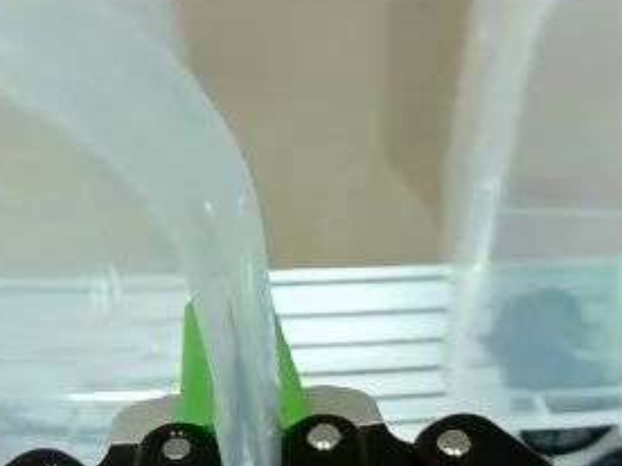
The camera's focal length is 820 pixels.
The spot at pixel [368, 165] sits 37.8 cm from the camera.
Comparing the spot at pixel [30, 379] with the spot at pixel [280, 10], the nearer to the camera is the spot at pixel [280, 10].
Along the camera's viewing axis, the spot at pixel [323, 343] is 43.0 cm out.
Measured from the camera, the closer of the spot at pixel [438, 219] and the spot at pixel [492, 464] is the spot at pixel [492, 464].
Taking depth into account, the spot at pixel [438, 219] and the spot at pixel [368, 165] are 4.8 cm apart.
